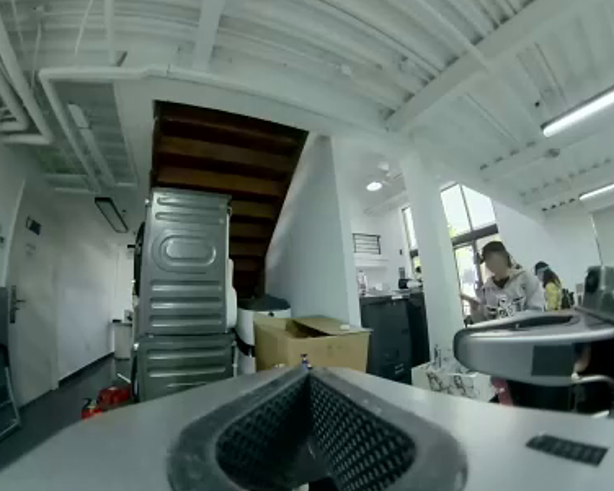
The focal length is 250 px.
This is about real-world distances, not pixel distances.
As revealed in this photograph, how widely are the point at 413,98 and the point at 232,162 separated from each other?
63.84 inches

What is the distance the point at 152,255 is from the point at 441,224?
7.167 feet

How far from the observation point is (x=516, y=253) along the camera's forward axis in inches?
189.57

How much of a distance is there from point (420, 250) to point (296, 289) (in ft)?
3.888

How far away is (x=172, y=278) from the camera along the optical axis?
1.207 meters

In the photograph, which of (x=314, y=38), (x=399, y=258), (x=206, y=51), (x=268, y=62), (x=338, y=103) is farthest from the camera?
(x=399, y=258)

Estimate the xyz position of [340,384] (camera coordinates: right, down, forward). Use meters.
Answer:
(0.014, 0.056, 0.090)

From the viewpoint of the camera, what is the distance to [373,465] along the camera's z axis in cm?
6.0

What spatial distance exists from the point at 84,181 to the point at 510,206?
611.1 cm

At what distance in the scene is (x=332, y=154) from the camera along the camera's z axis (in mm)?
1913

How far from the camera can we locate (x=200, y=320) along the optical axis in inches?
48.31

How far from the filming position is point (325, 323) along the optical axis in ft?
5.141

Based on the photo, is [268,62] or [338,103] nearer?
[268,62]

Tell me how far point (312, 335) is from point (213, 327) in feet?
2.262

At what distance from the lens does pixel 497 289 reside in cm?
155.0

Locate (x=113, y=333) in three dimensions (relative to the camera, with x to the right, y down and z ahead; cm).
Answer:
(-381.2, 173.4, 394.3)

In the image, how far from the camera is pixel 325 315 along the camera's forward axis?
184.2 cm

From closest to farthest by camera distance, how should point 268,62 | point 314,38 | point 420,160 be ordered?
point 314,38
point 268,62
point 420,160

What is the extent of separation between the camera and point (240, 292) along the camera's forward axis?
3.149m

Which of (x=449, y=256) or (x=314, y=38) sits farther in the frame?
(x=449, y=256)

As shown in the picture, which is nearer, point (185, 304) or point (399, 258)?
point (185, 304)

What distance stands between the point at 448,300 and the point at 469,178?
1843mm

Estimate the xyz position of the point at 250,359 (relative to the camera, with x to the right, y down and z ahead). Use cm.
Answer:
(-45.2, 92.2, 184.4)
